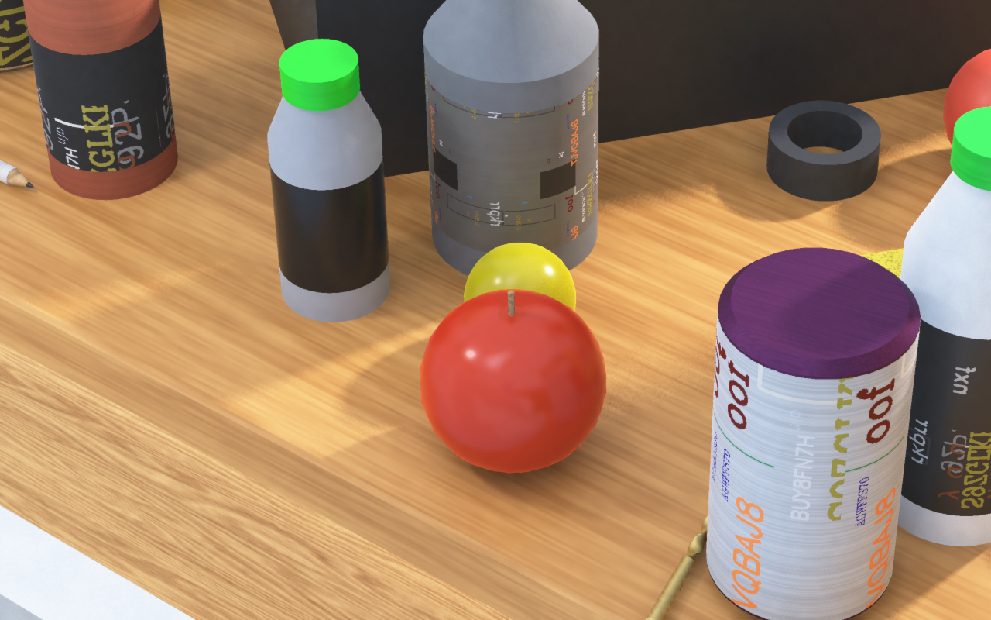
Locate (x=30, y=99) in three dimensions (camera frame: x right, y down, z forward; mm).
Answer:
(-210, -95, 1138)

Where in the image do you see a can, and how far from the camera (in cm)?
(809, 433), 81.4 cm

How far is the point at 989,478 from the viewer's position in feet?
2.904

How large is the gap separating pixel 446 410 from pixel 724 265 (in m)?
0.176

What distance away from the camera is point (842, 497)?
0.833 metres

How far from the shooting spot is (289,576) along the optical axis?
77.47 inches

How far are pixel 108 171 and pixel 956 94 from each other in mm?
359

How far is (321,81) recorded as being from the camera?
947 mm

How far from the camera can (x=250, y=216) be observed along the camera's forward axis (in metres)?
1.066

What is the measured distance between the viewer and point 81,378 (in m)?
1.023

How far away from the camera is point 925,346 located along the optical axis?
85.8cm

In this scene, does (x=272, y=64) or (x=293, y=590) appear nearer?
(x=272, y=64)

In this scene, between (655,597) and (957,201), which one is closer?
(957,201)

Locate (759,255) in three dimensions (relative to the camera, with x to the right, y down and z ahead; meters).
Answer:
(0.109, -0.023, 1.039)

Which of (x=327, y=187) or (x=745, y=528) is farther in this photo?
(x=327, y=187)

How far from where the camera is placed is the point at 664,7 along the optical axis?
1066mm

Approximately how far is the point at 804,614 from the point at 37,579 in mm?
369

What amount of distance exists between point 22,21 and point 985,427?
1.634ft
